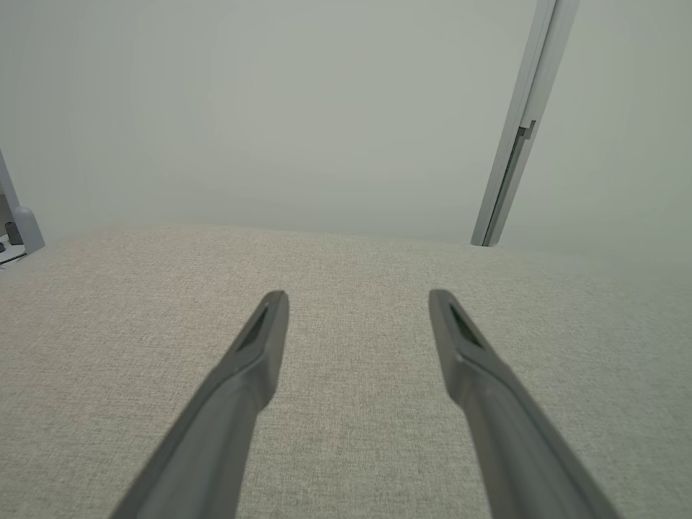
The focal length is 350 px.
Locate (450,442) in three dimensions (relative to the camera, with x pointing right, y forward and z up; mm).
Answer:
(60, 204, -106)

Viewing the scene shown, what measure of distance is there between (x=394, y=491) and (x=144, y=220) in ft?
2.358

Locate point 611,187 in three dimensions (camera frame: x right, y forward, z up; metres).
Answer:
(0.526, 0.670, 0.143)

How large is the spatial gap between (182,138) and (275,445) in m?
0.598

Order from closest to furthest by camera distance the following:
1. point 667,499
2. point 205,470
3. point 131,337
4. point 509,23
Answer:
point 205,470 → point 667,499 → point 131,337 → point 509,23

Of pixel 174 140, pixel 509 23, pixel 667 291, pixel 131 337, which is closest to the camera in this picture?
pixel 131 337

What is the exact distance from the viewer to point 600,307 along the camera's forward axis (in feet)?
1.099

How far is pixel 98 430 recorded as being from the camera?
20.4 centimetres

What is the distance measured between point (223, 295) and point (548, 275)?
1.126ft

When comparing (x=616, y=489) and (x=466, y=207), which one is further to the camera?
(x=466, y=207)

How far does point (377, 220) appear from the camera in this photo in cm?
72.5

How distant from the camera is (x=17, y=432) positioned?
20.0 centimetres

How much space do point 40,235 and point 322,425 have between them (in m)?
0.833

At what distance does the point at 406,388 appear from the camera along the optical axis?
0.776ft

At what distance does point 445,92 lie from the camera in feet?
1.953

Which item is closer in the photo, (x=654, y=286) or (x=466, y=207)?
(x=654, y=286)

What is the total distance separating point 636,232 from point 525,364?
676 millimetres

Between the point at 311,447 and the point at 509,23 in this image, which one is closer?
the point at 311,447

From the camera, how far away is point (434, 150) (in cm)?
64.9

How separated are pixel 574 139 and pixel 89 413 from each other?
0.778 metres

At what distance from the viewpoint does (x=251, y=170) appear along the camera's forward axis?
672 millimetres

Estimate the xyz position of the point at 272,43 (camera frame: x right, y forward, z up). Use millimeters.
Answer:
(-117, 559, 342)

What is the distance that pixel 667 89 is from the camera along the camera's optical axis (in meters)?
0.571
